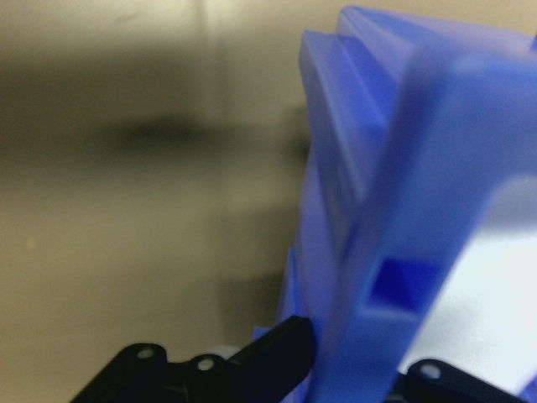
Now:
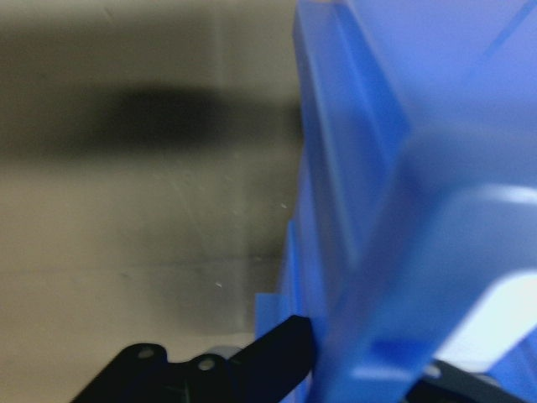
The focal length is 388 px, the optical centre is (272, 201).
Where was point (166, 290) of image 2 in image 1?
hidden
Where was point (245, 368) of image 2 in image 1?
on the gripper
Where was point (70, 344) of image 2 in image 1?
hidden
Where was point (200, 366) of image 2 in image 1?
on the gripper
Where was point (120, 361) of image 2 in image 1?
on the gripper
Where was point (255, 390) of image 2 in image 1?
on the gripper
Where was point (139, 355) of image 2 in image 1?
on the gripper
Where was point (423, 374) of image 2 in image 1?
on the gripper
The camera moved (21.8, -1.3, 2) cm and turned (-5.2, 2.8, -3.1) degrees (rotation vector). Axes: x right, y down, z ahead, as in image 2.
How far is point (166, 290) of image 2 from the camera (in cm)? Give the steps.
In image 1: hidden, so can't triangulate
Depth by eye ≈ 31.3 cm
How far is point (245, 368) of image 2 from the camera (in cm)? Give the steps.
In image 1: it moves with the camera, so can't triangulate
Depth by eye ≈ 11.2 cm
